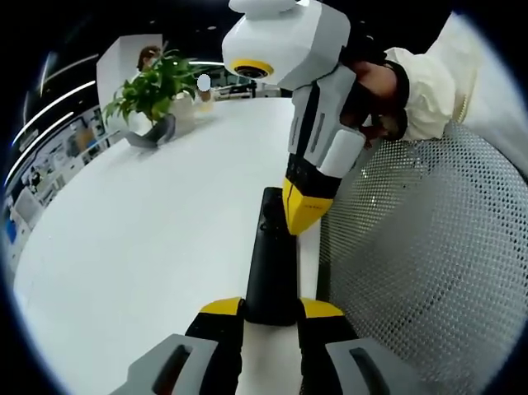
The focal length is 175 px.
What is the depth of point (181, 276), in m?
0.137
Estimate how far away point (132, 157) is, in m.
0.386
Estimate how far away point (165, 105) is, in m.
0.395
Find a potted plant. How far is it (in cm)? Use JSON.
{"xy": [153, 86], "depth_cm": 32.9}
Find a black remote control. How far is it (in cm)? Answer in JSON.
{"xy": [268, 259], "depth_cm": 14.1}
